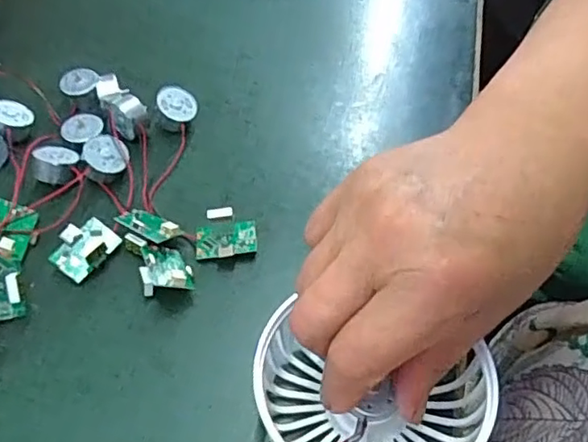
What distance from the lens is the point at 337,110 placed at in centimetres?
36.8

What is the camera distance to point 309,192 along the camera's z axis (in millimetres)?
324

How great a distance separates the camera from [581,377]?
0.307 m

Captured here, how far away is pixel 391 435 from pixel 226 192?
15.5 centimetres

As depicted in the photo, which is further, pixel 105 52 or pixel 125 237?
pixel 105 52

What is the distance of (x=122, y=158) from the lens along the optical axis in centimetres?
32.3

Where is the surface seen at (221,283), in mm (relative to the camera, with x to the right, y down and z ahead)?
(-36, 31, 290)

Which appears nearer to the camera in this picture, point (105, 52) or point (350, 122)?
point (350, 122)

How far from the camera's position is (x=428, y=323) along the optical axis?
0.186 meters

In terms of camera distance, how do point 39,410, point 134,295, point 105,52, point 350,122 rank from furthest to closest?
point 105,52, point 350,122, point 134,295, point 39,410

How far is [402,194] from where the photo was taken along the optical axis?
0.201 metres

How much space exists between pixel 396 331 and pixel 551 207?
0.072 m

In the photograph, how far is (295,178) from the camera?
1.087 ft

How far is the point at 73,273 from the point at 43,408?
2.60 inches

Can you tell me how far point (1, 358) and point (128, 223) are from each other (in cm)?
8.4

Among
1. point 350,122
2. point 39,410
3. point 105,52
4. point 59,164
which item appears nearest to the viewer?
point 39,410

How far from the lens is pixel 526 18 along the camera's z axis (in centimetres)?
69.0

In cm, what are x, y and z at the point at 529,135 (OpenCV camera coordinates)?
(8.7, -3.1, 21.9)

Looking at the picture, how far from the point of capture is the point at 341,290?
0.653 feet

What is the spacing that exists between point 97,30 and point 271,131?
17.1 cm

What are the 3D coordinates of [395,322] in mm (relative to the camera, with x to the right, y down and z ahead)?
(32, 32, 188)

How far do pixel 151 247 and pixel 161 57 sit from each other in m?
0.174

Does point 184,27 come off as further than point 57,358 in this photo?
Yes
